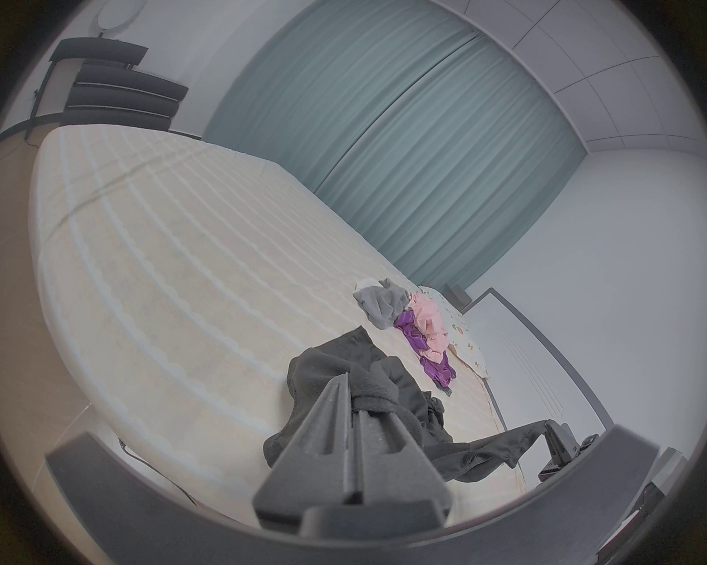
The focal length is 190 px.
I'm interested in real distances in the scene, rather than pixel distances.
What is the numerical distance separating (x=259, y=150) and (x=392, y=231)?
152.5 centimetres

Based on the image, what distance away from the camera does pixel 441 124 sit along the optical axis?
1230 mm

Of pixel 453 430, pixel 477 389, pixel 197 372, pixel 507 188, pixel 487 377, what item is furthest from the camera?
pixel 507 188

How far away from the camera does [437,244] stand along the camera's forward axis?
5.381 feet

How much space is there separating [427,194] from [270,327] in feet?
5.385

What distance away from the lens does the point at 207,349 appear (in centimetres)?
20.1

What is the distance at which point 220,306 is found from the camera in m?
0.255

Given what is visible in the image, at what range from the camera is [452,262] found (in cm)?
168.0

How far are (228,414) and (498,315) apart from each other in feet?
5.066

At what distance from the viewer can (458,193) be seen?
1.435m

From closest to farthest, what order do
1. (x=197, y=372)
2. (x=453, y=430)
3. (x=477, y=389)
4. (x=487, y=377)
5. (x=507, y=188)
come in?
1. (x=197, y=372)
2. (x=453, y=430)
3. (x=477, y=389)
4. (x=487, y=377)
5. (x=507, y=188)

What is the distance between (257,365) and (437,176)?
5.811 feet

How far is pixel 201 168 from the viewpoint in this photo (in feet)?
1.523

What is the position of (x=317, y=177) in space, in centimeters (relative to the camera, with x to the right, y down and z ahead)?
(-31.6, -93.3, 156.4)

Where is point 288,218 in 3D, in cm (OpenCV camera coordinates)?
(-23.8, -23.4, 66.2)

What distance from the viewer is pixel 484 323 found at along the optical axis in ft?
4.011

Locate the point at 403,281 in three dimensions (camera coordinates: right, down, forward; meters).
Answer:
(0.346, -0.007, 1.288)

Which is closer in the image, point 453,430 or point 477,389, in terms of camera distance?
point 453,430

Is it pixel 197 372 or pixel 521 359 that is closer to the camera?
pixel 197 372

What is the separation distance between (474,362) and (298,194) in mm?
1390

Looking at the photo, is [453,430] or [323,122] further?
[323,122]

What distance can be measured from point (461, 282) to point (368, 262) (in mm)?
1249

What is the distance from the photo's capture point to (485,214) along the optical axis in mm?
1458
